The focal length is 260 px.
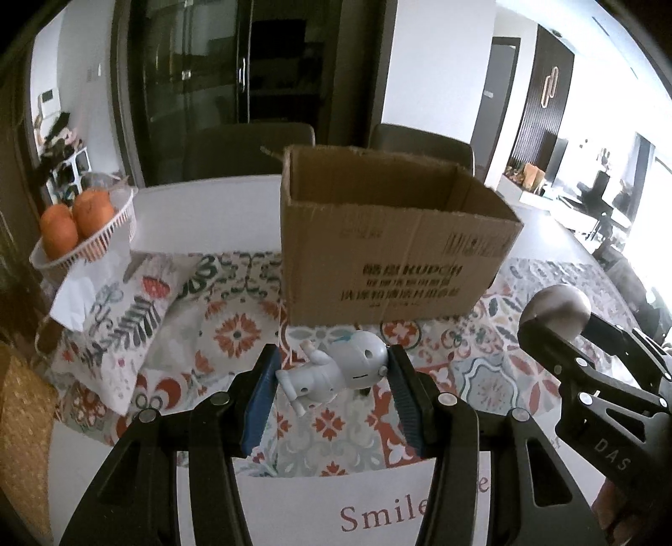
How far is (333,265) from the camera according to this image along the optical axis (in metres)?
0.213

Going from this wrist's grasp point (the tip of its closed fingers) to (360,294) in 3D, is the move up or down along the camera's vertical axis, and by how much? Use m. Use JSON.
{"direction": "up", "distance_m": 0.026}

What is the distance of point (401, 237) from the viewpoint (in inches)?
7.76

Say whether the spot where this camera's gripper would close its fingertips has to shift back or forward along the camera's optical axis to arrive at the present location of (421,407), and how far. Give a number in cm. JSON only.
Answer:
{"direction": "back", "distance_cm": 6.0}

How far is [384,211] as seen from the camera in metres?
0.178

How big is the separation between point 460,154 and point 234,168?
2.314 feet

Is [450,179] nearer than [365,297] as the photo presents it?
No

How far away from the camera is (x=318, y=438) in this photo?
0.198m

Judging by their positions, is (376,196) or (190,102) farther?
(190,102)

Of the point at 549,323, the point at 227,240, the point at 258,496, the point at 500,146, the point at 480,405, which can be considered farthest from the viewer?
the point at 500,146

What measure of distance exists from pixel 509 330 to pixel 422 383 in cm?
30.2

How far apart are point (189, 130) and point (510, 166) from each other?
2.917 m

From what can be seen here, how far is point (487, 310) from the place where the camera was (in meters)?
0.317

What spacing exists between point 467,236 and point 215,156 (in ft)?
2.041

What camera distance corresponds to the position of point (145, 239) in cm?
36.7

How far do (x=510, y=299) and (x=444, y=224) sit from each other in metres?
0.252

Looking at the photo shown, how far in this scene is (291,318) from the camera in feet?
0.868

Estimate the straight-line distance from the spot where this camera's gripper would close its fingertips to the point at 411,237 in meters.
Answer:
0.118

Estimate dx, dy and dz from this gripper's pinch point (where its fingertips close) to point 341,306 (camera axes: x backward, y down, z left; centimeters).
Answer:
(-12.6, -1.4, -0.8)

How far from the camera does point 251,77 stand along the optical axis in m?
1.047

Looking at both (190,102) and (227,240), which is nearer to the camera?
(227,240)

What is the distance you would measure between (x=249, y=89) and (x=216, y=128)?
850 millimetres

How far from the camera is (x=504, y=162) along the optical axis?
6.891ft

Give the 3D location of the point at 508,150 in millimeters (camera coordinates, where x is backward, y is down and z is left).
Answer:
(-1989, -1425, -1856)

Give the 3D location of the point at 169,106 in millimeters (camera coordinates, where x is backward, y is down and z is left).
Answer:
(-1003, -1040, 951)

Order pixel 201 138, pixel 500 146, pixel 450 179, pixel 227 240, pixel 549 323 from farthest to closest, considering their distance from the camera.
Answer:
pixel 500 146, pixel 201 138, pixel 227 240, pixel 450 179, pixel 549 323

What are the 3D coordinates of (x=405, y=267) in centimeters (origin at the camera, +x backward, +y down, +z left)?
(-22.4, -1.6, -6.4)
